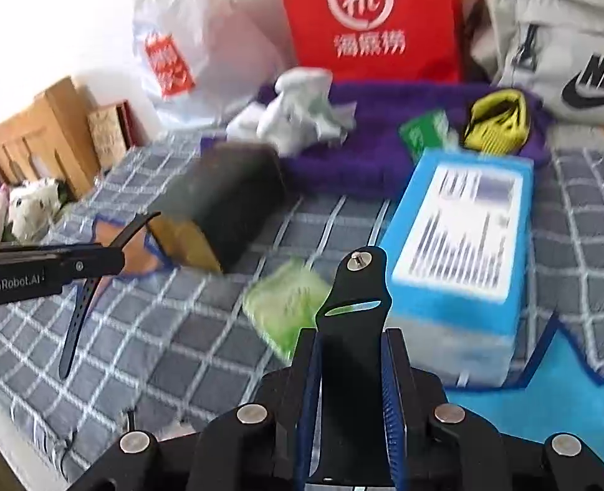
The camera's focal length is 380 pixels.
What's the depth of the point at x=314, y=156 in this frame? around 42.2 centimetres
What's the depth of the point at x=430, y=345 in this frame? around 19.5 centimetres
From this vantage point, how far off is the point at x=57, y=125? around 84.2 centimetres
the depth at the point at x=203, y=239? around 29.6 centimetres
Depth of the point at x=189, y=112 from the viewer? around 55.9 centimetres
